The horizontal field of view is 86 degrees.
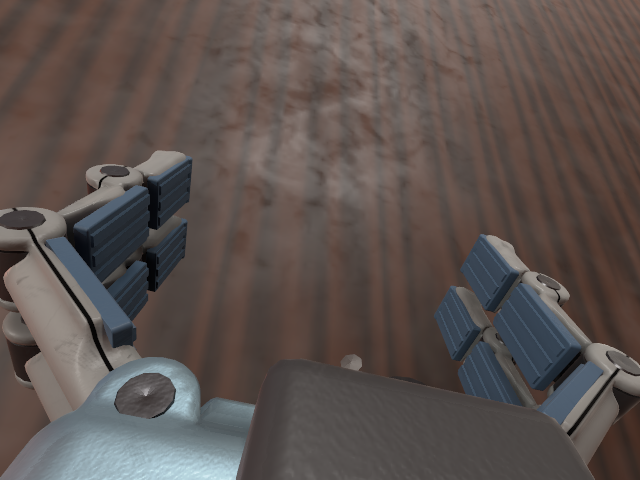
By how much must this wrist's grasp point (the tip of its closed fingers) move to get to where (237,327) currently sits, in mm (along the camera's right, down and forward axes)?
(-63, 62, 99)

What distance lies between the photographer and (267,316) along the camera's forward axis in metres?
0.258

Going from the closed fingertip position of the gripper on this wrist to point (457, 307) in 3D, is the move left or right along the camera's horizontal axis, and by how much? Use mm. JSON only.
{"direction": "right", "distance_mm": 56}

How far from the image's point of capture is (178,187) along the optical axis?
12.5 cm

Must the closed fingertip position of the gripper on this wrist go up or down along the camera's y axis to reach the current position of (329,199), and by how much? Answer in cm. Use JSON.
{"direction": "up", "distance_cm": 4.0}

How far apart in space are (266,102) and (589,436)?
0.356 metres

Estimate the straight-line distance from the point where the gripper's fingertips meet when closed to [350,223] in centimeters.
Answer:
16.8

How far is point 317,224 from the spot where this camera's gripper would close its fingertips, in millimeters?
156

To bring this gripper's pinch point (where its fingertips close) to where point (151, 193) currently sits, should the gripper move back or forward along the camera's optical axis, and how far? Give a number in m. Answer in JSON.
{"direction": "back", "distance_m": 0.039}

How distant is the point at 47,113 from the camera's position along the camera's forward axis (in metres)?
0.285

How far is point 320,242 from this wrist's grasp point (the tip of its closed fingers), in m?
0.148

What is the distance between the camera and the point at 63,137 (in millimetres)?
279

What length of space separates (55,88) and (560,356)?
1.296ft

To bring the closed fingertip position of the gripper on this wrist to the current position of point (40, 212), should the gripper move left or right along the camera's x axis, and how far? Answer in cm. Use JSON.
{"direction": "left", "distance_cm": 6.7}

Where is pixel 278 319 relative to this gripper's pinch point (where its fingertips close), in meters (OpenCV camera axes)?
(-0.034, 0.058, 0.109)

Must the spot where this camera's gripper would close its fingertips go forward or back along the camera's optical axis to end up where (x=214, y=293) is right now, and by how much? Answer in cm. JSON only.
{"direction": "forward", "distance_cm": 10.5}

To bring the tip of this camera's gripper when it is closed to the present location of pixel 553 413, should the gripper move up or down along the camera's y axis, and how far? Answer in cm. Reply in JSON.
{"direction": "down", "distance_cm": 3.2}

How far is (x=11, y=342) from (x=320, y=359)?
197 mm

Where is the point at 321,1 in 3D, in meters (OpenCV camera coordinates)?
(0.002, -0.323, 0.463)

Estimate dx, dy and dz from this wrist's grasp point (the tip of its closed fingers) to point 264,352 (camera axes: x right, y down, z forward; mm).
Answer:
(-43, 79, 96)
